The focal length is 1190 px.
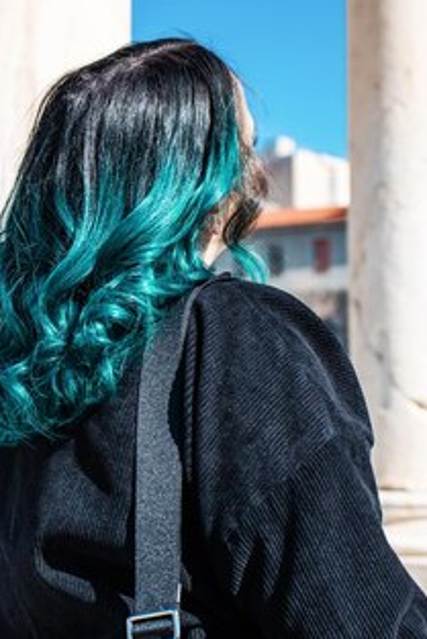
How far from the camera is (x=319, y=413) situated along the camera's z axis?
1522 millimetres

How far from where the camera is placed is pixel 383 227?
6.06 m

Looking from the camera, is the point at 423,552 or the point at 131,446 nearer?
the point at 131,446

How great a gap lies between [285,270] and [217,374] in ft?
139

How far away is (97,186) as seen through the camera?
1.66 m

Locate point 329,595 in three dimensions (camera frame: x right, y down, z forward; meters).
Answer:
(0.15, 0.34, 1.47)

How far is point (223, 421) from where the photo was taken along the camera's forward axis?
1.51 m

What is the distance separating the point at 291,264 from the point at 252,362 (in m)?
41.8

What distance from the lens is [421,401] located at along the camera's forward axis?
19.6ft

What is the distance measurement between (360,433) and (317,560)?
7.3 inches

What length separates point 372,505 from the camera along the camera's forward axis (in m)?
1.52

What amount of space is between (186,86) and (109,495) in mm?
591

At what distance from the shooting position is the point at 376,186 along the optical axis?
6.12 meters

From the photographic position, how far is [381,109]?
6172 millimetres

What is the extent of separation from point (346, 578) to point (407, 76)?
4.96 meters

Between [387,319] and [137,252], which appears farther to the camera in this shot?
[387,319]

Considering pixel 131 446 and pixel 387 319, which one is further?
pixel 387 319

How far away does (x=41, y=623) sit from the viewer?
1635 mm

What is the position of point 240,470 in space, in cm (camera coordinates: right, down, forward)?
(3, 19, 149)

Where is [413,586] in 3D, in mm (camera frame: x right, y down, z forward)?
(263, 351, 1555)

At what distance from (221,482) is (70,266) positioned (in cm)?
36
